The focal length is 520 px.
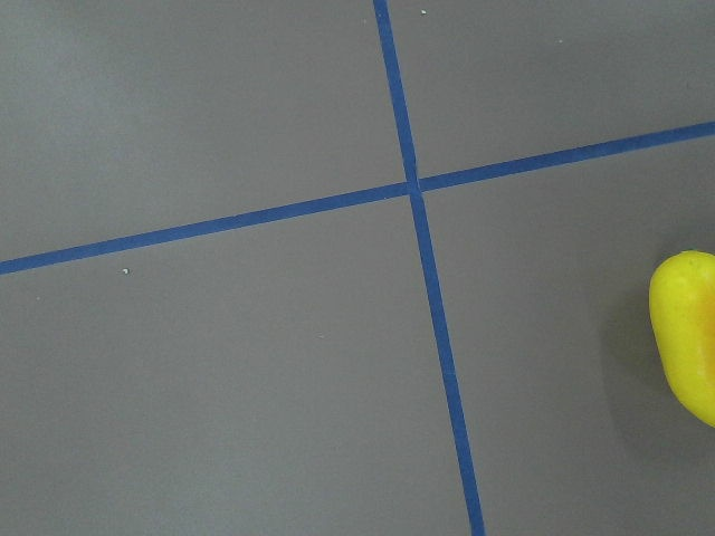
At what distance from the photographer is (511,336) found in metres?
0.381

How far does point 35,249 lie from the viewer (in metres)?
0.415

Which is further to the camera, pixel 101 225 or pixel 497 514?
pixel 101 225

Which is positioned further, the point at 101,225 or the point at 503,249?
the point at 101,225

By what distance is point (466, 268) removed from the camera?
38.4 centimetres

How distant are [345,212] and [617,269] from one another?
20.2 centimetres

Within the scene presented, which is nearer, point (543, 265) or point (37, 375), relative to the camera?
point (543, 265)

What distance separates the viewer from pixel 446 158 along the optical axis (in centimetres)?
38.6

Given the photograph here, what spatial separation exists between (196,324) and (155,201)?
0.101 metres

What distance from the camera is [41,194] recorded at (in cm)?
41.4

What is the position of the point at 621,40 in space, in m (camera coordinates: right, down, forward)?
(0.192, -0.167, 0.375)

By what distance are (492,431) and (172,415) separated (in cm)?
24.3

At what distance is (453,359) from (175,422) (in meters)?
0.219

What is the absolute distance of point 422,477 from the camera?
0.385 m

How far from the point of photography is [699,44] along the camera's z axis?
1.214 feet

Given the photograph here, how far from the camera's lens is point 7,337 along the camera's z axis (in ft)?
1.364

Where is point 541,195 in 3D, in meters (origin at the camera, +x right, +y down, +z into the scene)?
(0.134, -0.054, 0.380)

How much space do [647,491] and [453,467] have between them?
138 mm

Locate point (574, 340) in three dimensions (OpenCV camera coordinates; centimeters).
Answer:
(15.8, 5.1, 37.7)

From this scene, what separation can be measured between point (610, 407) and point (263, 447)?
25.8 cm

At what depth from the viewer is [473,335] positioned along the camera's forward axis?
383 mm
